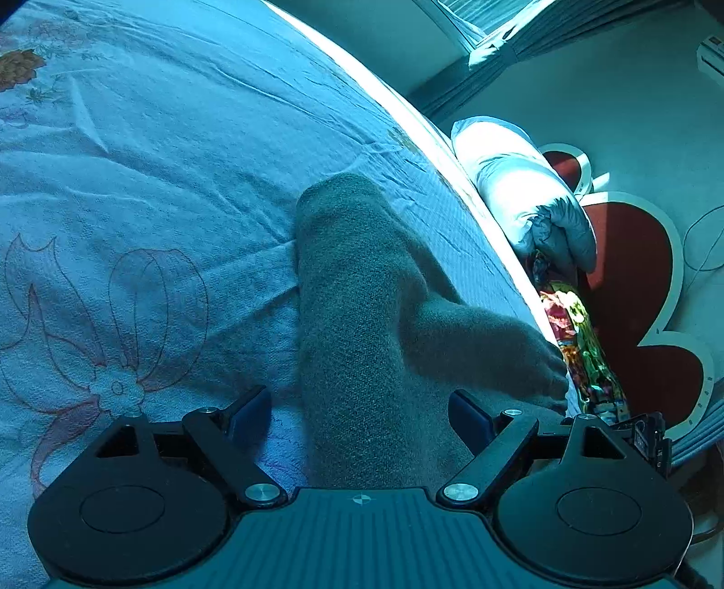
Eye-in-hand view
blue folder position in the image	no blue folder in this image
